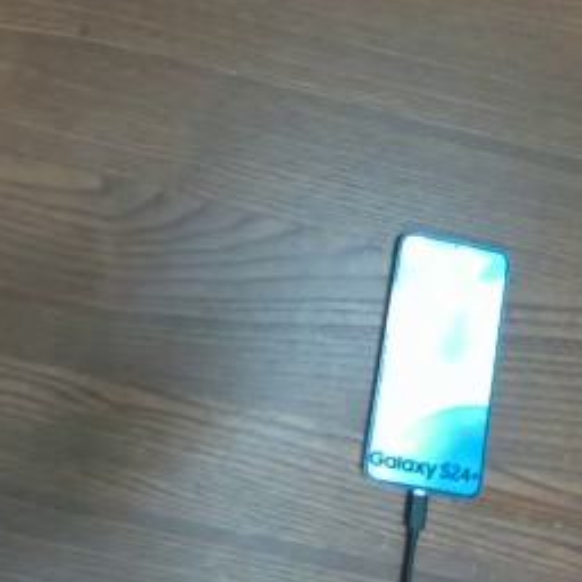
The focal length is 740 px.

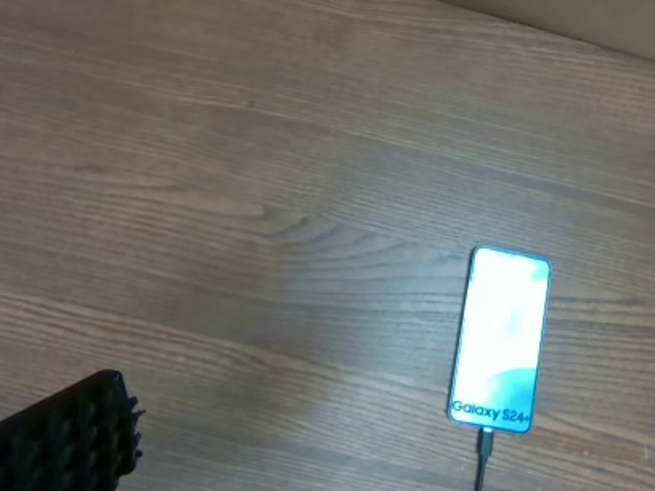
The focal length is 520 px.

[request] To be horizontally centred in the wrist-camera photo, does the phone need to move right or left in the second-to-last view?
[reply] left
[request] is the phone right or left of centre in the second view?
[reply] right
